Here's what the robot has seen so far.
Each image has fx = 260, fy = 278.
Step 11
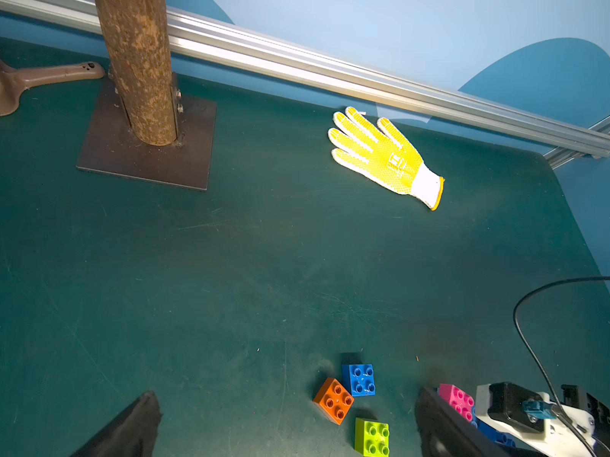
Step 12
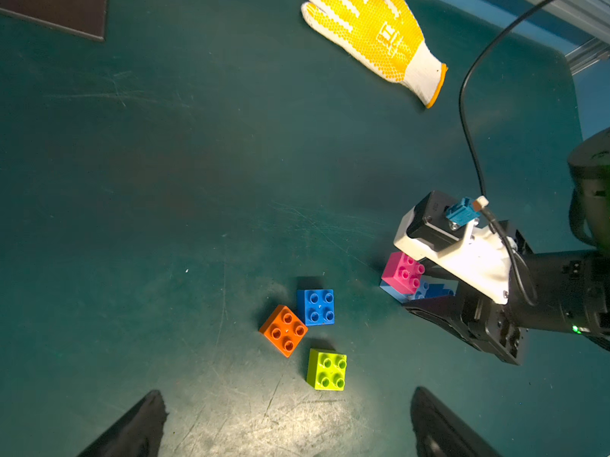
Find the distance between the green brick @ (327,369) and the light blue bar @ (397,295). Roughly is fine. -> 4 inches.
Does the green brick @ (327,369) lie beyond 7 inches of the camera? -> Yes.
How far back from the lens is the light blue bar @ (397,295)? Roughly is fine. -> 11 inches.
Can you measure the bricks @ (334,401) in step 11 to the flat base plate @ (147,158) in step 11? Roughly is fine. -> 14 inches.
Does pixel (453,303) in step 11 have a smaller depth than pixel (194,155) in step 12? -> No.
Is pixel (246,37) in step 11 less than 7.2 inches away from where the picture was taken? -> No.
